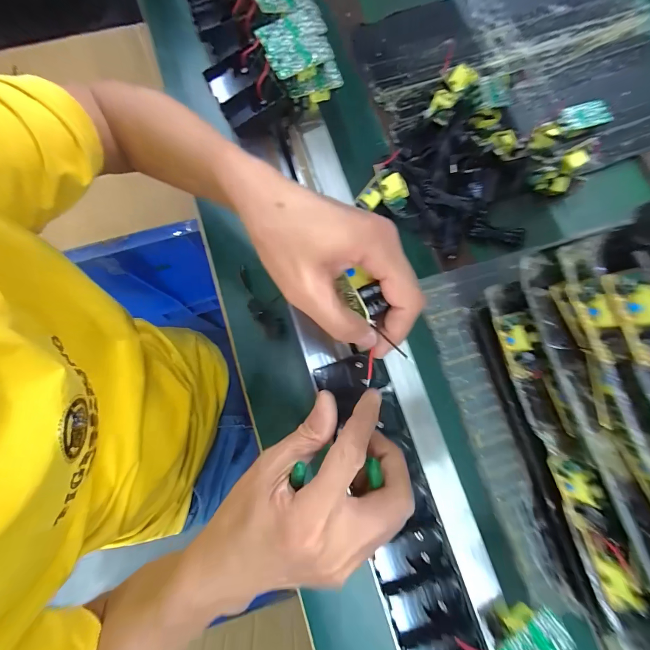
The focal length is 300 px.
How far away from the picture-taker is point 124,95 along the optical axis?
26.2 cm

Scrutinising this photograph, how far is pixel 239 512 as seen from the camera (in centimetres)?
19.3

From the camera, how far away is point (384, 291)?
0.19 meters

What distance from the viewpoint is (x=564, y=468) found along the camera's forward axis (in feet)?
0.95

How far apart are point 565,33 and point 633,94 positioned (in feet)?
0.48

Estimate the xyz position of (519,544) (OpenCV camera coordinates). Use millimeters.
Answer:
(215, 243, 335)

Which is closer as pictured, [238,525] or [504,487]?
[238,525]

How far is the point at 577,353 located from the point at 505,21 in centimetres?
56.1

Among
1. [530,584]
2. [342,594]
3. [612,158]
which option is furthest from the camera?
[612,158]

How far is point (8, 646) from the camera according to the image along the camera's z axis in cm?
20.2

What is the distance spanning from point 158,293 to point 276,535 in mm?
585

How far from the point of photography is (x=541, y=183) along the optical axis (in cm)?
41.4

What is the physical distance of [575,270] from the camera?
0.820 feet

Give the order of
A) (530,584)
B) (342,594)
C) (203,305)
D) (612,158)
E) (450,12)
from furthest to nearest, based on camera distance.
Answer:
(203,305) → (450,12) → (612,158) → (342,594) → (530,584)

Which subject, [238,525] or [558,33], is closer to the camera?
[238,525]

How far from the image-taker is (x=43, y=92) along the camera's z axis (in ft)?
0.76

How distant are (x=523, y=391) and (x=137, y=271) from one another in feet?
1.94

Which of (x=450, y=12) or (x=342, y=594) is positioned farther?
(x=450, y=12)

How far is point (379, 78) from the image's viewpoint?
1.515 feet

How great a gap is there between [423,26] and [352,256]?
1.795ft

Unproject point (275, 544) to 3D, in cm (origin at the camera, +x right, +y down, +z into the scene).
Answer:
(-2.7, 12.2, 16.9)

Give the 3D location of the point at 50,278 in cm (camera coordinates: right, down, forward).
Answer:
(-23.6, -4.0, 26.1)

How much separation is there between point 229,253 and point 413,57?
0.41 metres
